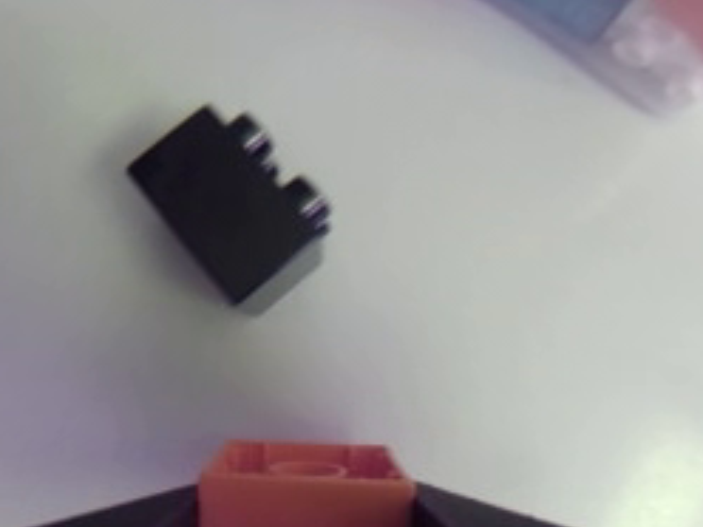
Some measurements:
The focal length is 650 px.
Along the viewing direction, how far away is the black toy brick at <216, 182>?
0.106 m
